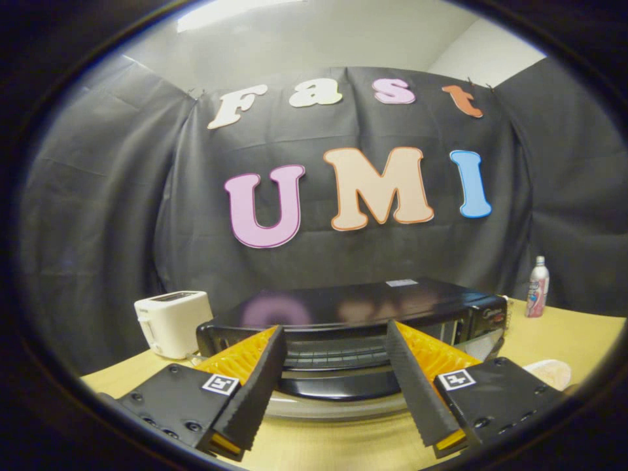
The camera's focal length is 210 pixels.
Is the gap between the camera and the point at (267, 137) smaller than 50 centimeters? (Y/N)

N

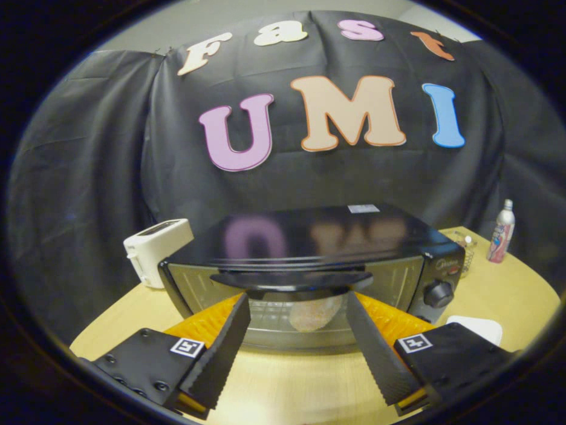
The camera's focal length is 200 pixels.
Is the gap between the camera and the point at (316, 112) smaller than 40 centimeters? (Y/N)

N

